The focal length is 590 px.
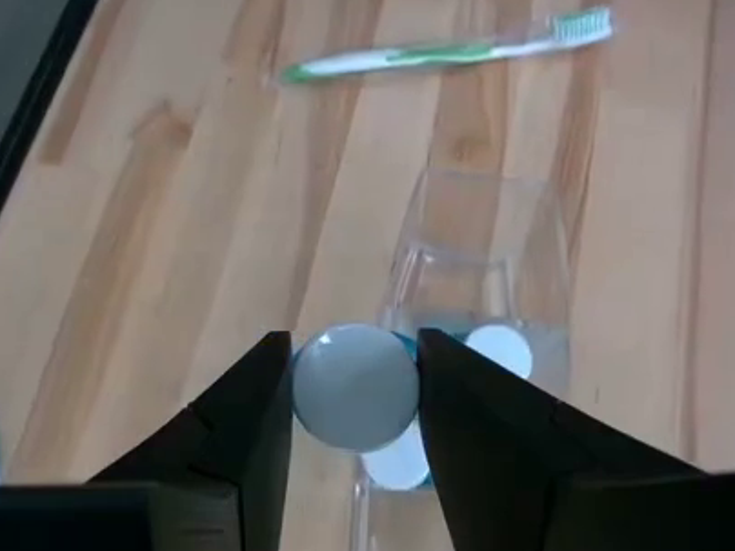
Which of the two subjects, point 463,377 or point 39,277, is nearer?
point 463,377

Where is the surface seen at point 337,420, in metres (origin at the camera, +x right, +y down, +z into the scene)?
(-0.005, 0.025, 0.101)

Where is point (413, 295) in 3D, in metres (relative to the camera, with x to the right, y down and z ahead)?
(0.023, 0.010, 0.305)

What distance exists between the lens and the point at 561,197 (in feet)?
1.052

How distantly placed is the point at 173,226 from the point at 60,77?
5.25 inches

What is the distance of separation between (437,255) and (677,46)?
18.6 cm

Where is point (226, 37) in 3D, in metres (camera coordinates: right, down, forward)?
(-0.087, -0.148, 0.357)

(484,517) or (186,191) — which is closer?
(484,517)

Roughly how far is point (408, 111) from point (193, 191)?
12.9cm

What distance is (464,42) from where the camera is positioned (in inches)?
13.81

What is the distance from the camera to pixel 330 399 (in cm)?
10.1

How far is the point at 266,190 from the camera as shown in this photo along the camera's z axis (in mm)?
325

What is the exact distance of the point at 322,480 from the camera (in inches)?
10.94

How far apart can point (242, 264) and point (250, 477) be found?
258 millimetres

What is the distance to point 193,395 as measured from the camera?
0.290m

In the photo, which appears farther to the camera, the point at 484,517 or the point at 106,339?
the point at 106,339

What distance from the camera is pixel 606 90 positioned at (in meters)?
0.340

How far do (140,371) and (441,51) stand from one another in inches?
9.60

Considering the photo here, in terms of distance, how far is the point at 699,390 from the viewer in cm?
28.9

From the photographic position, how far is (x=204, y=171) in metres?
0.328

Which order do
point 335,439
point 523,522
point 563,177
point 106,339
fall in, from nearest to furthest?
point 523,522 < point 335,439 < point 106,339 < point 563,177

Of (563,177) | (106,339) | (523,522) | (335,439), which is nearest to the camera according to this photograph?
(523,522)

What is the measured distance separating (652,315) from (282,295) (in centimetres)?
18.1
